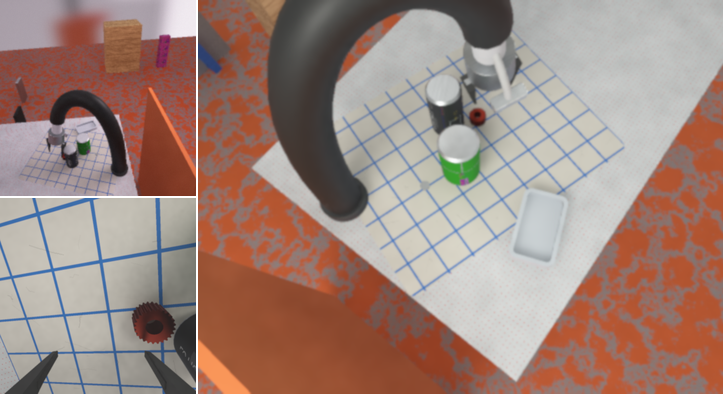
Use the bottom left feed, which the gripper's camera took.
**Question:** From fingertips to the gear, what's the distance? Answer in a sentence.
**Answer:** The gap is 0.056 m.

